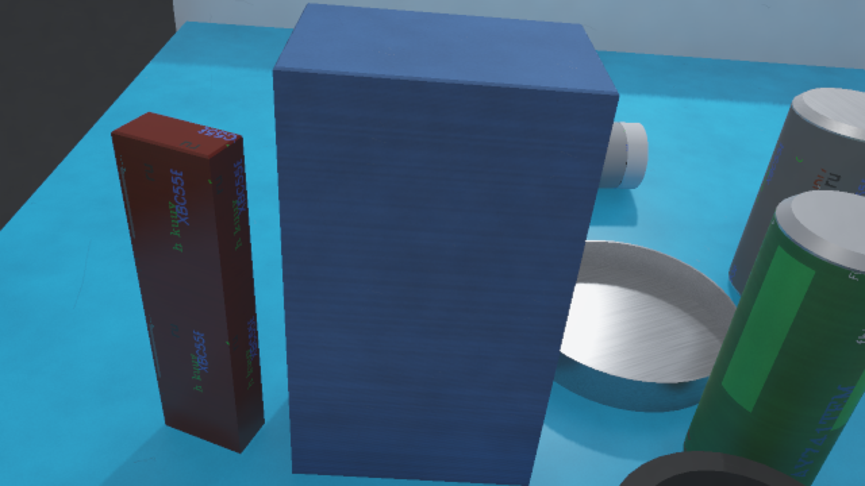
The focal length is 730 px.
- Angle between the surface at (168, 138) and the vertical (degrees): 88
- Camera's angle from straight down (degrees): 56
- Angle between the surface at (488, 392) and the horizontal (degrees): 90
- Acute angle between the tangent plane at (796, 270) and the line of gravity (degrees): 0
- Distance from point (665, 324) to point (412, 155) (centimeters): 23.9
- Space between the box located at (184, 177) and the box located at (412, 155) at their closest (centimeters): 1.7
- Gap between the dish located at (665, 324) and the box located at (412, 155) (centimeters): 1.4
